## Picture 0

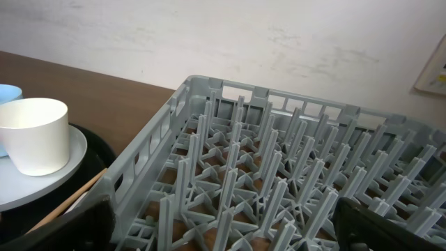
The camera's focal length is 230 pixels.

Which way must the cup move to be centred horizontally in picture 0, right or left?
Right
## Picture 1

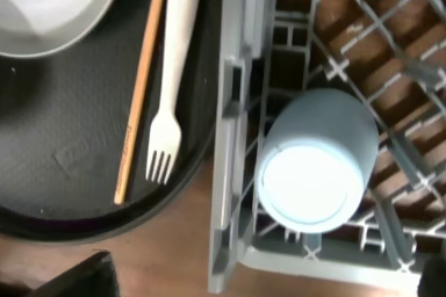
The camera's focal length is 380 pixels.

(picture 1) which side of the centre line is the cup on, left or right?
Right
